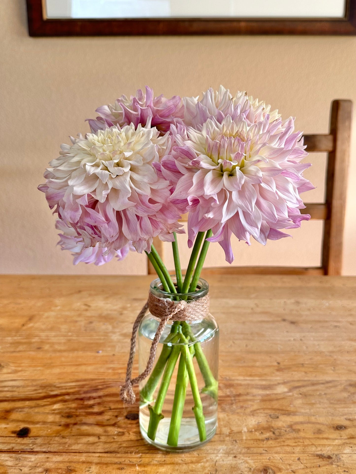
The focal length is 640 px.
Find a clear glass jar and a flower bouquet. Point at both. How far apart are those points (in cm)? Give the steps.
Clear glass jar: at (180, 377), depth ≈ 58.0 cm
Flower bouquet: at (150, 203), depth ≈ 51.3 cm
Gap across the image ≈ 15.8 cm
Depth gap = 58.0 − 51.3 = 6.7 cm
Straight-line distance = √(gap across the image² + depth gap²) = √(15.8² + 6.7²) = 17.2 cm
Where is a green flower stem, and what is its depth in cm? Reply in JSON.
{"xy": [194, 392], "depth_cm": 58.2}
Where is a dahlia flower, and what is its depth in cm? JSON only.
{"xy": [237, 170], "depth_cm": 48.3}
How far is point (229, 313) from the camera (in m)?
0.841
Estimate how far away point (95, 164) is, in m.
0.496
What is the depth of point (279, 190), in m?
0.493
